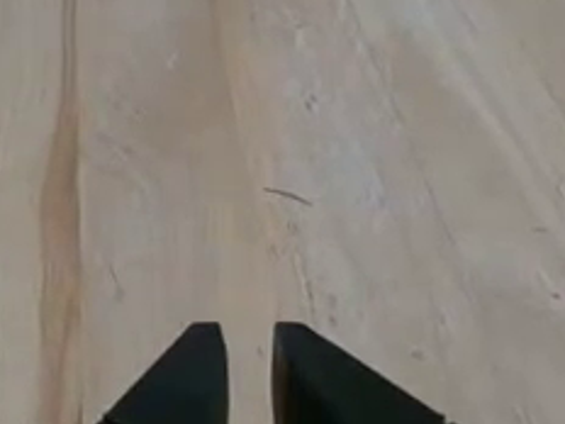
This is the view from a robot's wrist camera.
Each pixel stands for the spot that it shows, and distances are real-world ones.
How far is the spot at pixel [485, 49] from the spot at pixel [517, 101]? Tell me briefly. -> I'd say 0.025m.
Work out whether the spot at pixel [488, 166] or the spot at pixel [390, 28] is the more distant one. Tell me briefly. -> The spot at pixel [390, 28] is the more distant one.
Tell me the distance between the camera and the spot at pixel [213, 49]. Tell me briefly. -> Around 0.257m.
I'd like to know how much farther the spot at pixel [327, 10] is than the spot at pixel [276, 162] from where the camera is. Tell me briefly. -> 0.051m behind.
